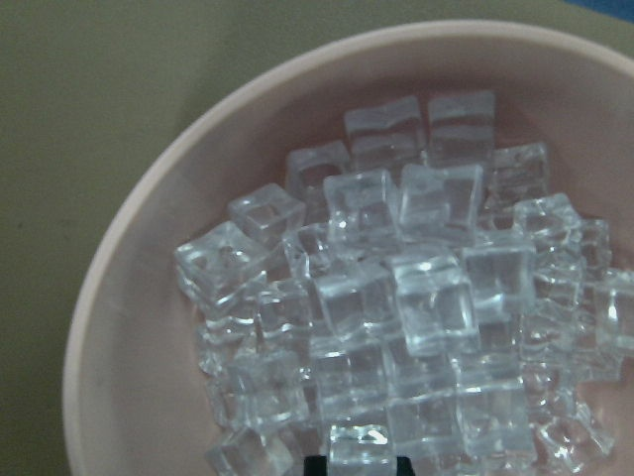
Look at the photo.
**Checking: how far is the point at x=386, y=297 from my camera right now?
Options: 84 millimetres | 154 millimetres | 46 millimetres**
154 millimetres

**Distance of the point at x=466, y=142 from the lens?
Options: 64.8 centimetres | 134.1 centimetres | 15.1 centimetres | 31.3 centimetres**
15.1 centimetres

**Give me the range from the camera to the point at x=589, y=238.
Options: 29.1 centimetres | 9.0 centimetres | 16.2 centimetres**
16.2 centimetres

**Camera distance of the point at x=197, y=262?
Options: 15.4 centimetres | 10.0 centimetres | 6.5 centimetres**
15.4 centimetres

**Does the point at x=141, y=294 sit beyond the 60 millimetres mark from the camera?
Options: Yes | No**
Yes

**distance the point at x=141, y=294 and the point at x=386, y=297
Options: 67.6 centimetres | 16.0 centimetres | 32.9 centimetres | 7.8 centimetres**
7.8 centimetres

